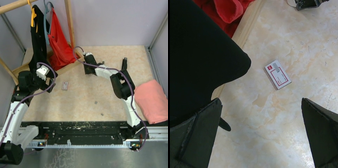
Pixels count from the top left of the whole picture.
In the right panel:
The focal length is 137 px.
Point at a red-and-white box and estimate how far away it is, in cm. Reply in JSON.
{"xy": [278, 74], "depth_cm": 33.8}
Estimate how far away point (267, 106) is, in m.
0.336
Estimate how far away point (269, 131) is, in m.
0.322
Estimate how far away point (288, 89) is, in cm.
34.0
